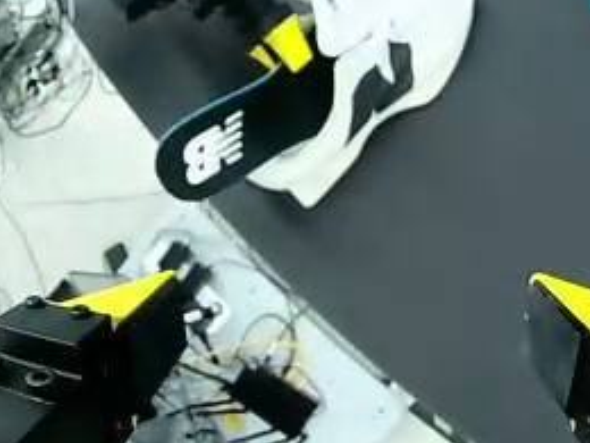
Please tell me the depth of the shoe at [389, 35] as seen from the camera.
37.7 cm from the camera.
Guess how far the point at [464, 303] is from the lens.
Estimated at 41.3 cm.
Need depth of the point at [96, 80] from the camera.
I'd say 159.6 cm.
How far does the point at [137, 53] lie from the point of view of this shot?
Close to 56.6 cm.
Need to know the nearer one: the point at [579, 126] or the point at [123, 80].
The point at [579, 126].
Give the depth of the point at [452, 219] relative to the camera.
That's 42.3 cm.
I need to know if the point at [409, 132] is closer than 19 cm to the camera. Reply YES or NO.
NO
